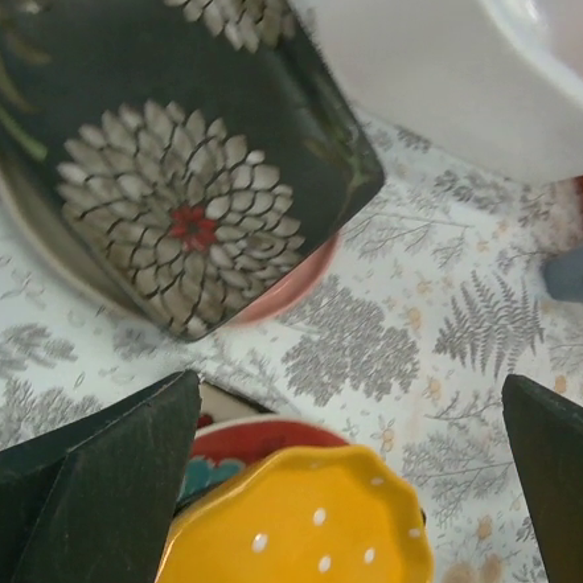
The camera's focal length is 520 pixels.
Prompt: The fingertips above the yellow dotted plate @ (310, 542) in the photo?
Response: Yes.

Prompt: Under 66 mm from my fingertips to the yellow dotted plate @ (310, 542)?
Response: No.

